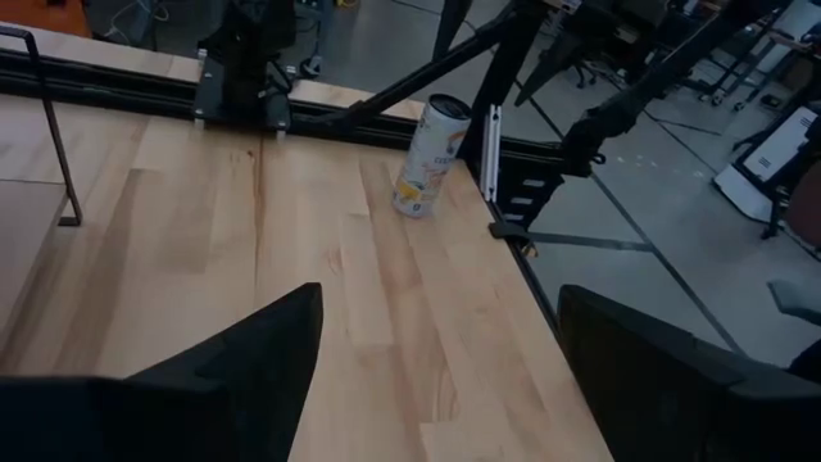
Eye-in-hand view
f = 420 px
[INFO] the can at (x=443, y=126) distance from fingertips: 15.4 inches
